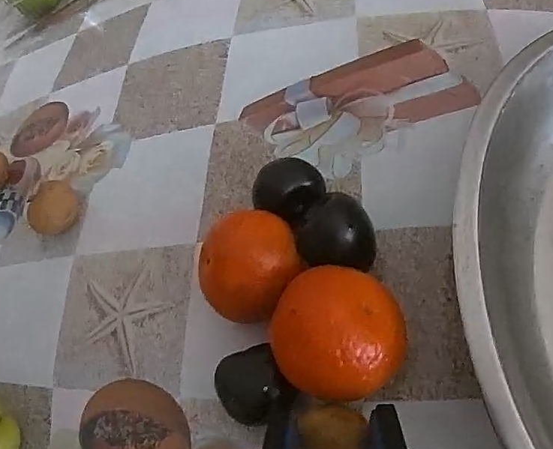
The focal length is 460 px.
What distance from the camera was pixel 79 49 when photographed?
11.60 inches

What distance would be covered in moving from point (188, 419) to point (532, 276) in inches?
5.15

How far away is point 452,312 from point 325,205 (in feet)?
0.182

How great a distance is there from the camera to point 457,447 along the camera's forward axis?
0.123 m

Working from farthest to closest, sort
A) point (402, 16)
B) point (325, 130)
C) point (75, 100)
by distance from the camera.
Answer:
1. point (75, 100)
2. point (402, 16)
3. point (325, 130)

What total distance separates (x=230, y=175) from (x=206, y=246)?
54mm

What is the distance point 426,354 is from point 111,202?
0.157m

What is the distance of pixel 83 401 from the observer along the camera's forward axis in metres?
0.169

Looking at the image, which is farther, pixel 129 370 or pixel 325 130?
pixel 325 130

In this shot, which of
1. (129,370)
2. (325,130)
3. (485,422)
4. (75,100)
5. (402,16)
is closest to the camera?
(485,422)

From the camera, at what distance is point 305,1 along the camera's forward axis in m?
0.240

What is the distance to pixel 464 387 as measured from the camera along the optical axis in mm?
131

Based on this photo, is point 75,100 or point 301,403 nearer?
point 301,403

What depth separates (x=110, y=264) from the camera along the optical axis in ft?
0.643

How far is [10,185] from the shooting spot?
9.96 inches

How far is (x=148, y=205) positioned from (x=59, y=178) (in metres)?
0.073

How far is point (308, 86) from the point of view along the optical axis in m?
0.208

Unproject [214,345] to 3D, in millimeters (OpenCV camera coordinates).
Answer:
(-23, 44, 163)

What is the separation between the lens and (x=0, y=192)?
254 mm

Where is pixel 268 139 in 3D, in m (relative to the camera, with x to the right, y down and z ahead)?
(-0.004, -0.037, 0.199)

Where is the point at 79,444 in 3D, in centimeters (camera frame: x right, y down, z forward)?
(-8.4, 8.6, 16.1)

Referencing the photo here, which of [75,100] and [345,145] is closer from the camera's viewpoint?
[345,145]

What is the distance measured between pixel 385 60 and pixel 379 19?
32 millimetres
